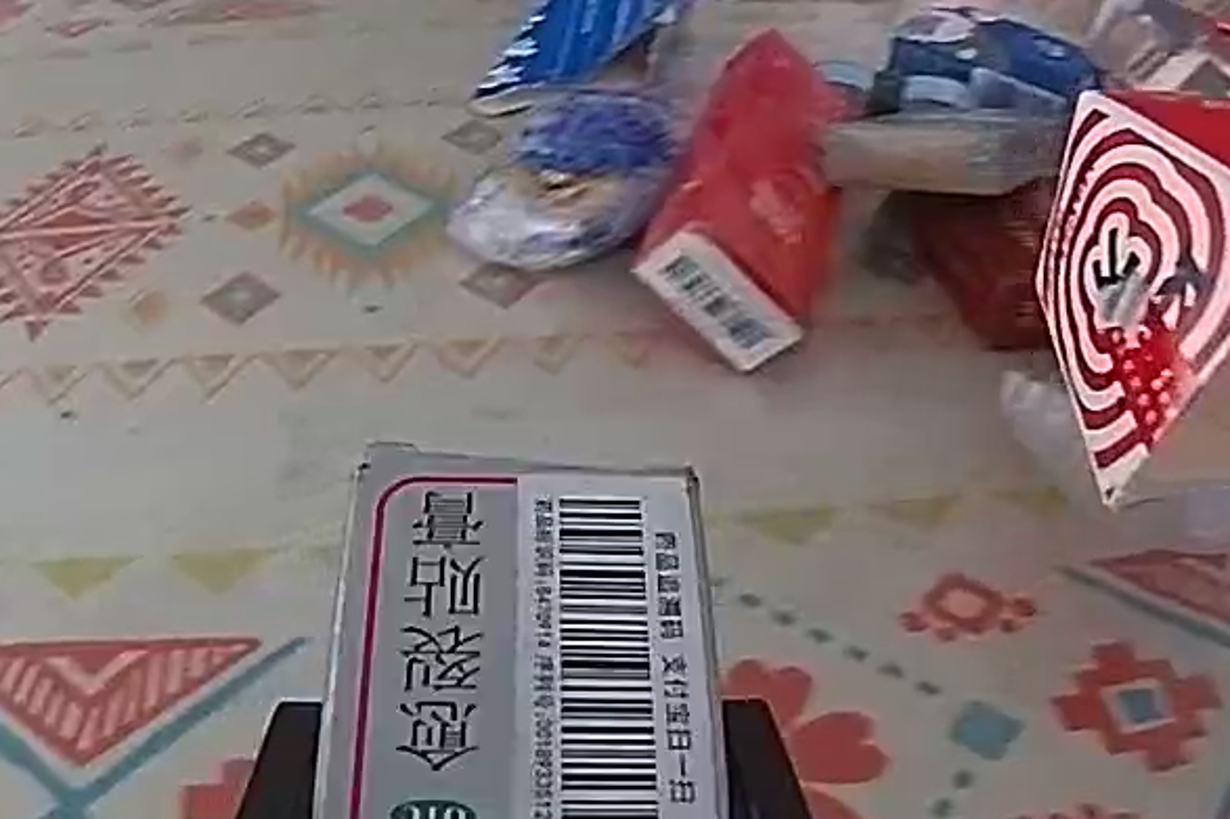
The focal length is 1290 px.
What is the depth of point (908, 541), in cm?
27.6
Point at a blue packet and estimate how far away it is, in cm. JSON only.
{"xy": [606, 28], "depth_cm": 44.8}
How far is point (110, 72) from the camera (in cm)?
47.4
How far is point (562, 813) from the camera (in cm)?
9.7
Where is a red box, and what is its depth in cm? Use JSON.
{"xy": [734, 254], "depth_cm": 30.4}
